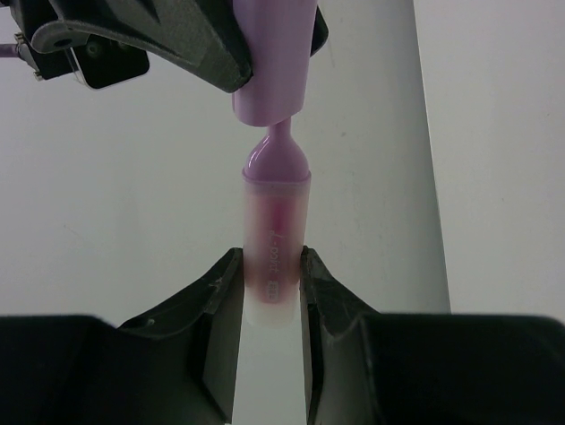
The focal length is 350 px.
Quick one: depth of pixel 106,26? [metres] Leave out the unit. 0.113
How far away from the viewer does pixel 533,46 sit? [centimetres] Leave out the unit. 32.3
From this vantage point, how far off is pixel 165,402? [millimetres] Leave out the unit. 58
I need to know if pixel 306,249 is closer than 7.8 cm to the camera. No.
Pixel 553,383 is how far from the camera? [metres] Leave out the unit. 0.030
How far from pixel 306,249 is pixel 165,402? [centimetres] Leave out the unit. 8.8
